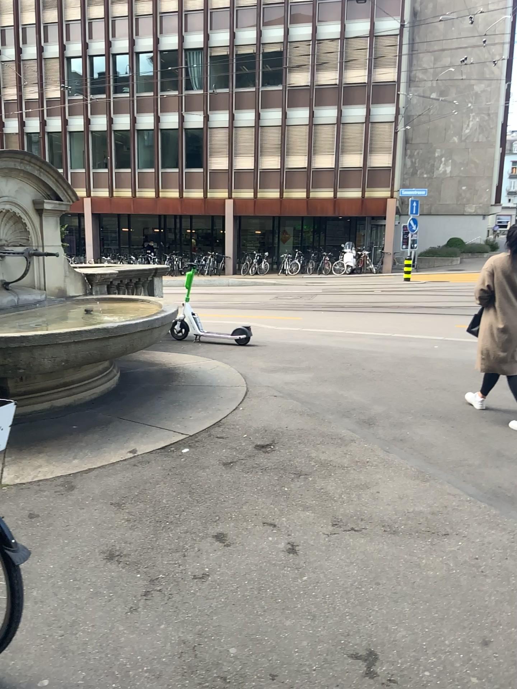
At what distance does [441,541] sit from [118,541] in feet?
5.20

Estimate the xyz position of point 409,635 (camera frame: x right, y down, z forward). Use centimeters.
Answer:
(57, 112, 215)

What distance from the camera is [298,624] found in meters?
2.20

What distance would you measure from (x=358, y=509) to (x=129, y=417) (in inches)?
86.7

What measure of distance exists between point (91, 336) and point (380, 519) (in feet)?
8.49

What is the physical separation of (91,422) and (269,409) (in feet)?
4.80

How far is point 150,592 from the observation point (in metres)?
2.40

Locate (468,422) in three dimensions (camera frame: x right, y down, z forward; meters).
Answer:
(1.70, 0.69, 4.61)

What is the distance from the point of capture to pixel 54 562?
2615 mm

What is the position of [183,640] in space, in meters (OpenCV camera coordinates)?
(-0.27, 1.12, 2.11)

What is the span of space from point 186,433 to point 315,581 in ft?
6.54

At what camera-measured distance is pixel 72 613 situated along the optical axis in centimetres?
226

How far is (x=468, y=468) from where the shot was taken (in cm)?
369

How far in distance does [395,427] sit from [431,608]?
2.23 meters

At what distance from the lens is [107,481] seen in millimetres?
3453

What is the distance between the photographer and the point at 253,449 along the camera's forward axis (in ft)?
13.1

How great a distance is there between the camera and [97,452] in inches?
153

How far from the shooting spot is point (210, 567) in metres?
2.58
